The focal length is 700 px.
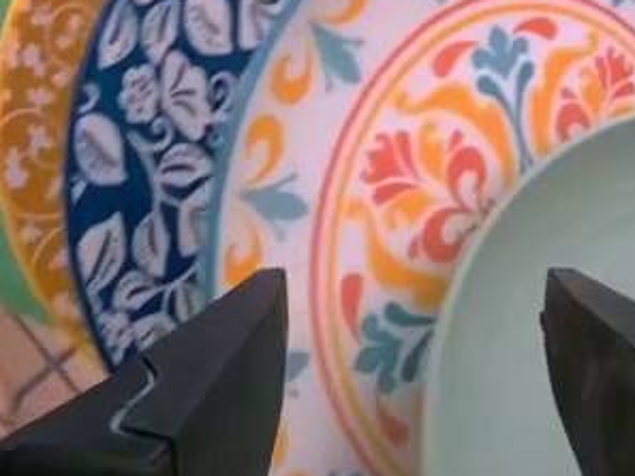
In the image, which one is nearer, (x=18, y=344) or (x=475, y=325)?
(x=475, y=325)

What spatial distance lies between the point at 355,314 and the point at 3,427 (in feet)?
0.827

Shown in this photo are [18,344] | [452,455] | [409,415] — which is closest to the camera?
[452,455]

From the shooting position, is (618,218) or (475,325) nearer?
(475,325)

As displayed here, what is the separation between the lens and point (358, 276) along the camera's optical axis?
0.158 meters

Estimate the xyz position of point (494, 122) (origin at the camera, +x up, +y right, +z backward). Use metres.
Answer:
(0.030, 0.046, -0.176)

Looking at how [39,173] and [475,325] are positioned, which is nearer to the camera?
[475,325]

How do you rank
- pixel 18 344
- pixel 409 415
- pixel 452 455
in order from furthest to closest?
1. pixel 18 344
2. pixel 409 415
3. pixel 452 455

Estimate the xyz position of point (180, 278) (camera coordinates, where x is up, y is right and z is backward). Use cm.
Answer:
(-0.9, -3.3, -17.4)

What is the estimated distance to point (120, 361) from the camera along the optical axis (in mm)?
169

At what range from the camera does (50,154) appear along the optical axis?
183 millimetres

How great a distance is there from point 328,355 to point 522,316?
4.8 centimetres

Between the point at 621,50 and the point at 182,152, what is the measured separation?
0.420 feet

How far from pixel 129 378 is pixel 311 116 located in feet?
0.285

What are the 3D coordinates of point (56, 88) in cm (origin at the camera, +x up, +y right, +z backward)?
(3.8, -6.6, -18.0)

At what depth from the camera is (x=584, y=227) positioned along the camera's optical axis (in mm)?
182

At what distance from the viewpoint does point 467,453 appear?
0.472 ft

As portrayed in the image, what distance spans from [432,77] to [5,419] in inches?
11.01

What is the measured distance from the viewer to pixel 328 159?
0.499 ft

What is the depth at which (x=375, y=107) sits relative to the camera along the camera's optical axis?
0.158 meters

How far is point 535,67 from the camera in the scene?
0.181m

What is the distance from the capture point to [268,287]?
0.099 meters

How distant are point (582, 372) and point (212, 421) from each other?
0.048 metres
